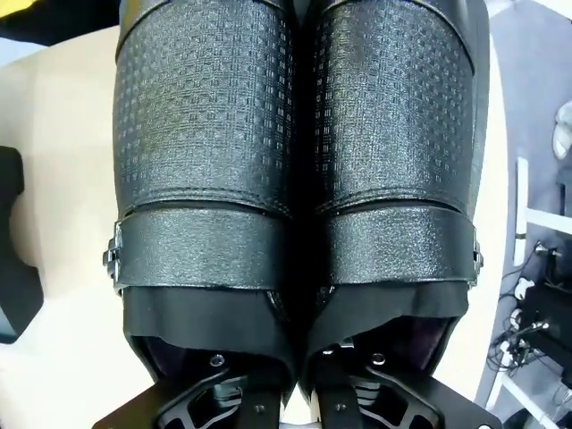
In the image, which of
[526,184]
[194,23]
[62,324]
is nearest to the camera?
[194,23]

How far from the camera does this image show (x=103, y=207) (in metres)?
0.261

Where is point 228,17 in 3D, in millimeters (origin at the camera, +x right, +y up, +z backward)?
(-19, 67, -90)

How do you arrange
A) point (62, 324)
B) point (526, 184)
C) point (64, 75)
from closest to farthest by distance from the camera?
point (64, 75) < point (62, 324) < point (526, 184)

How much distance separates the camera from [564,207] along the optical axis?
3.844 feet

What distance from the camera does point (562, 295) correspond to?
97.6cm

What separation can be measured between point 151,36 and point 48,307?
0.317 meters

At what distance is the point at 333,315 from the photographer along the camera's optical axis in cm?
9.9

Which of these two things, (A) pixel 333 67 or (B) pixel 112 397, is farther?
(B) pixel 112 397

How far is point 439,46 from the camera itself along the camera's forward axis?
8.9 cm

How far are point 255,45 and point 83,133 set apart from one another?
23.6 centimetres

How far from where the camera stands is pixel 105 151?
25.3cm

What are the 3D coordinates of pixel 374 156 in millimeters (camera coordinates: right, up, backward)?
(26, 19, -93)

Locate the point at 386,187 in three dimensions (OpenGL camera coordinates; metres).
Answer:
(0.029, 0.010, -0.092)

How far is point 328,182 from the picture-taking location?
0.329 ft

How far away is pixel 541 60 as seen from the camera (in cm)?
104.1

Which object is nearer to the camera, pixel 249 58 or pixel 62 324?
pixel 249 58

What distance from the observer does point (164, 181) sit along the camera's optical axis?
3.68 inches

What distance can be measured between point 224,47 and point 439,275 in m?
0.097

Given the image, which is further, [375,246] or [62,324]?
[62,324]

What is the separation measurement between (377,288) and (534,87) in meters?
1.585

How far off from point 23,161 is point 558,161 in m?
1.811

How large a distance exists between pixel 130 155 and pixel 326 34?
7.9 centimetres
